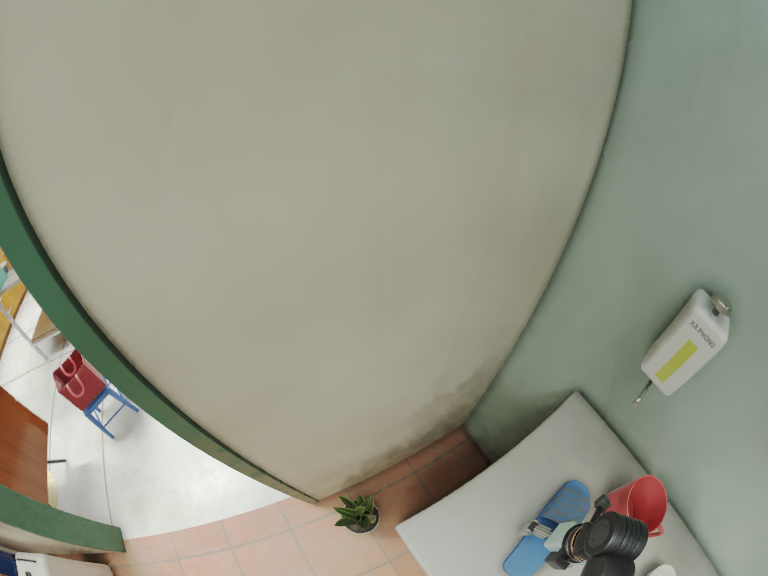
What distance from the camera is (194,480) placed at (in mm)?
998

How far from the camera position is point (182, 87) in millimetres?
122

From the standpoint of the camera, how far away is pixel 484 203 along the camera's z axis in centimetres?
33.6

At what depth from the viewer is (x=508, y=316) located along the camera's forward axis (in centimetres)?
63.0

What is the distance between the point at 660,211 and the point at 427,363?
20.61 inches

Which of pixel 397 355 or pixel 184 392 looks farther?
pixel 397 355

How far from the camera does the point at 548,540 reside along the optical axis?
0.307 metres

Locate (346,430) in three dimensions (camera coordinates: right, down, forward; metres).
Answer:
(-0.080, 0.303, 0.583)

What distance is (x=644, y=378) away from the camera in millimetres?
445

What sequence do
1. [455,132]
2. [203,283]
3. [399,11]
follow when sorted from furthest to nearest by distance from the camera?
[455,132]
[203,283]
[399,11]

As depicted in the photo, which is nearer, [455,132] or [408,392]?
[455,132]

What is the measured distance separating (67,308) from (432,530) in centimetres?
62.1

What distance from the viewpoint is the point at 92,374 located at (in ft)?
3.017

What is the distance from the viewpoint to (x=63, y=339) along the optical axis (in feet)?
4.680

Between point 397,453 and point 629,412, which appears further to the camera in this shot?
point 397,453

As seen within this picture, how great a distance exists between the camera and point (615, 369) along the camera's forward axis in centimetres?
51.6

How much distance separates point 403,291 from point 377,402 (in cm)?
29.5

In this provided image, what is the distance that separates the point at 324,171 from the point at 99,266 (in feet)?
0.642

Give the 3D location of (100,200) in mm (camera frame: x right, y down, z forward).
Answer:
(-191, -59, 130)

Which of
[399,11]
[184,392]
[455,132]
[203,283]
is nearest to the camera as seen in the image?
[399,11]

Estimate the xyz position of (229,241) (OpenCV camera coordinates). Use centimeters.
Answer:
(-12.0, -3.6, 20.9)

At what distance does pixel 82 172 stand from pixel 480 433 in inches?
55.84

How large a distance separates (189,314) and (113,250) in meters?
0.092
